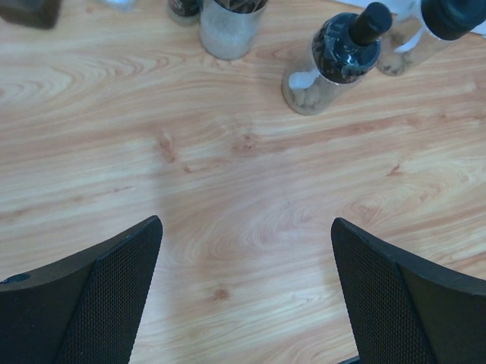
In gripper-forward terms, how far away is the plastic-wrapped black cap at x=373, y=22 from the tips? I need it in centimeters. Round it. Don't use digits. Sixteen centimetres.
left or right of the jaws: the plastic-wrapped black cap at x=373, y=22 Right.
